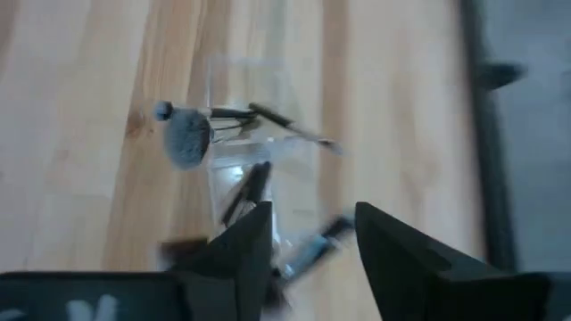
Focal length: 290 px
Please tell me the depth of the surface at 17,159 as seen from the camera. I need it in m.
0.195 meters
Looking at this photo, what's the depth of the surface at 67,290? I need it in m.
0.036 meters
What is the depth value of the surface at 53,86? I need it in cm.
21.0 centimeters
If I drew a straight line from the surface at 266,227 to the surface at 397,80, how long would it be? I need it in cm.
29.7 centimeters
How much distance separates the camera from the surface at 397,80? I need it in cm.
32.7 centimeters
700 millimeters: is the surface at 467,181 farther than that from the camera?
no
